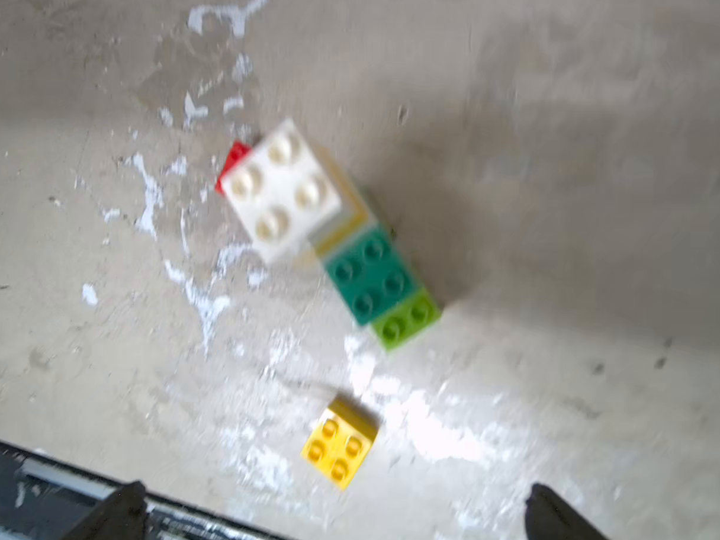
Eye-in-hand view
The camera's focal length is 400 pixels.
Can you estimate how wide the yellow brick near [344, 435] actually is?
approximately 3.1 cm
